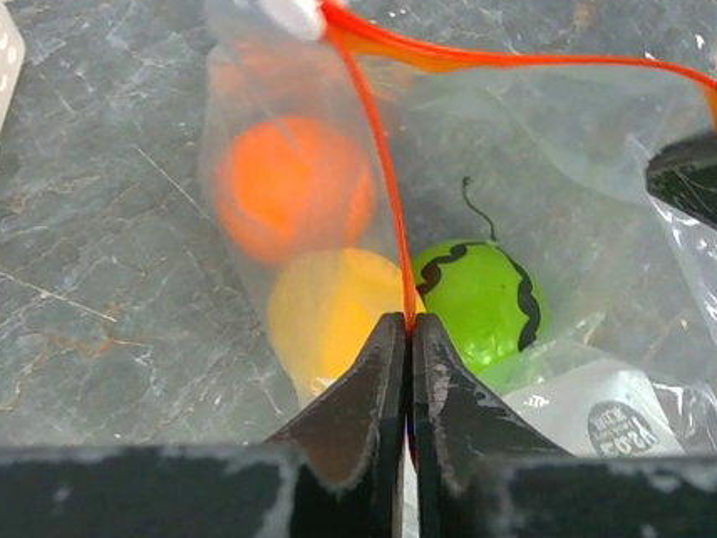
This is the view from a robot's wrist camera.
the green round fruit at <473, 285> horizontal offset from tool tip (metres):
right 0.03
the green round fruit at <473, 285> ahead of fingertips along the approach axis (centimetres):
12
